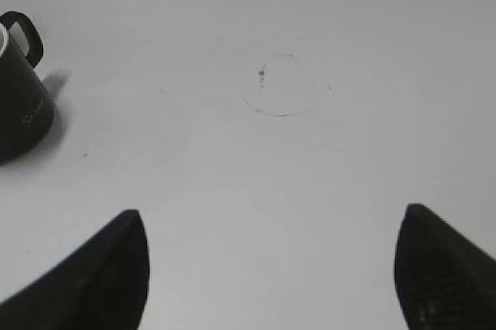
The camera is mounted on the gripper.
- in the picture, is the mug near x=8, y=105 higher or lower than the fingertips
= higher
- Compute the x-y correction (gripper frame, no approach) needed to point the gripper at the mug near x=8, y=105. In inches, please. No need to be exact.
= left 8 / down 2
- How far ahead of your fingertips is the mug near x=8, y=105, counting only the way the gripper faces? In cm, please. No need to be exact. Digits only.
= 25
